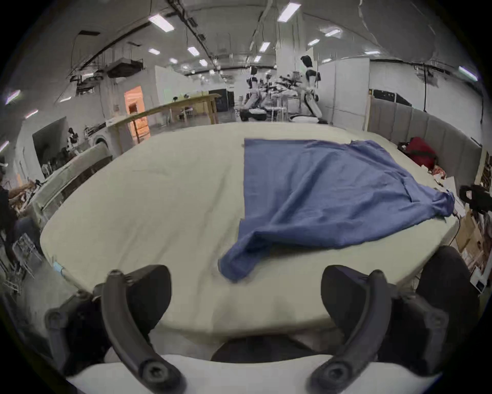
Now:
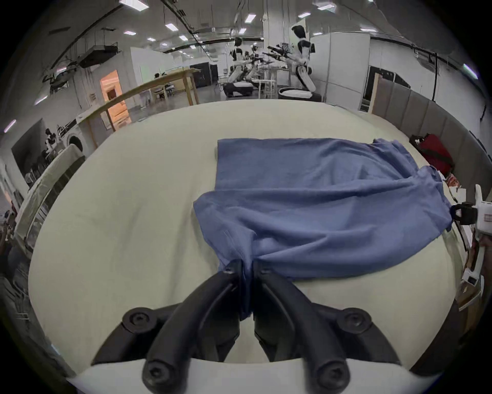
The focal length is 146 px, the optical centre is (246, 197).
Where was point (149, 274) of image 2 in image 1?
[206, 182]
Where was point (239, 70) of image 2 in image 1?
[254, 98]
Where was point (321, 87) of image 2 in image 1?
[328, 113]
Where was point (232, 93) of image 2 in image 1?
[247, 119]
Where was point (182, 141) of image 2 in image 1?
[218, 140]
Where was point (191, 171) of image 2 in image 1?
[229, 150]
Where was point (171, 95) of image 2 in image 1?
[190, 117]
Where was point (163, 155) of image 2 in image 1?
[206, 145]
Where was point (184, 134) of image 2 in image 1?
[219, 137]
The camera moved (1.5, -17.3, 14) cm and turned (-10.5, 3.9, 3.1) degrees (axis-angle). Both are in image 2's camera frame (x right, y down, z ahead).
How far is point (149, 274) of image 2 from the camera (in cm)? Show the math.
In image 1: (206, 182)
Lens distortion: too large to triangulate
Depth ≈ 13.7 cm
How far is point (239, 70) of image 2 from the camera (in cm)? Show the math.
In image 1: (254, 98)
Lens distortion: too large to triangulate
Depth ≈ 251.2 cm
